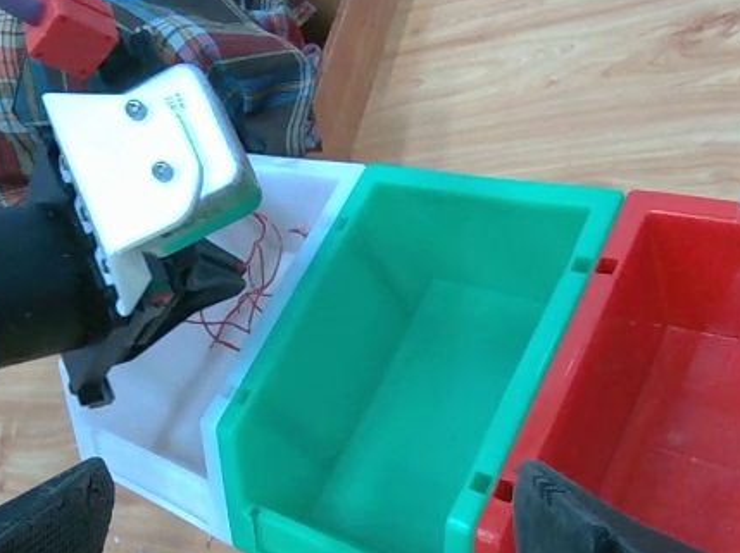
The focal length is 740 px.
The green plastic bin at 383,398 is positioned to the gripper's right.
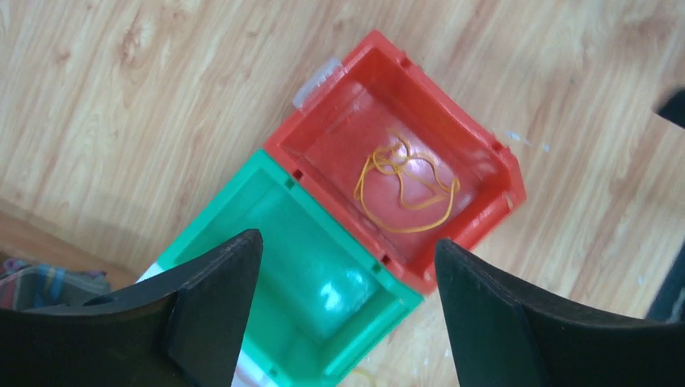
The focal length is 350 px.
The green plastic bin at 331,302 is positioned to the gripper's left.
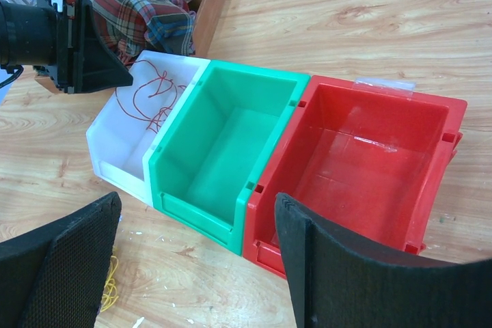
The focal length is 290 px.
The white plastic bin at 141,107 is positioned to the gripper's left.
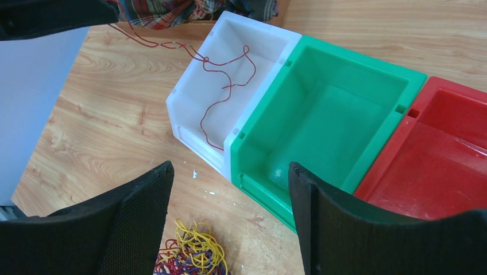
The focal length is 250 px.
The green plastic bin at 323,120 is positioned to the gripper's right.
